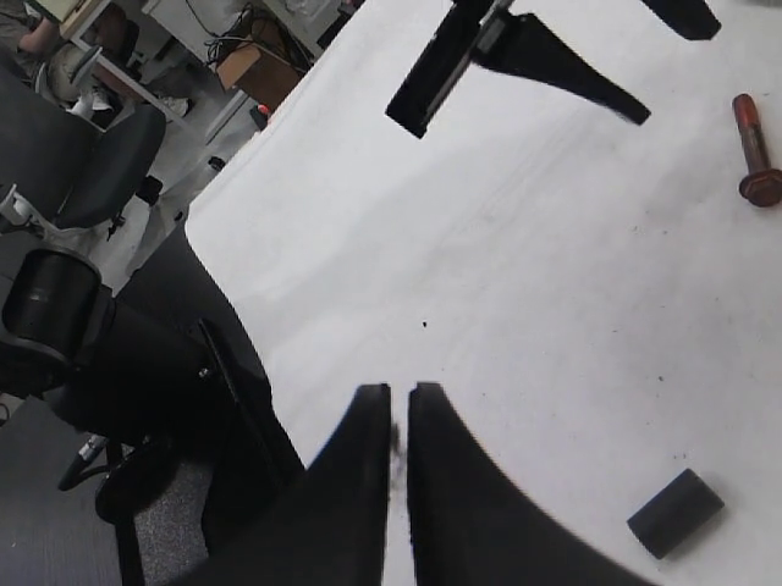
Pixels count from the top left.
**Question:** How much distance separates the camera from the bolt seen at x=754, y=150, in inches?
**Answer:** It's 11.6 in away.

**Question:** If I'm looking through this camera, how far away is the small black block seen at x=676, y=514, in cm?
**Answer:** Somewhere near 23.3 cm.

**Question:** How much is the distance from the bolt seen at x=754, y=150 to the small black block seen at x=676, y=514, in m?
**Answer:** Estimated: 0.176 m.

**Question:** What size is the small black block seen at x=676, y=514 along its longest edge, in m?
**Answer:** Estimated 0.034 m.

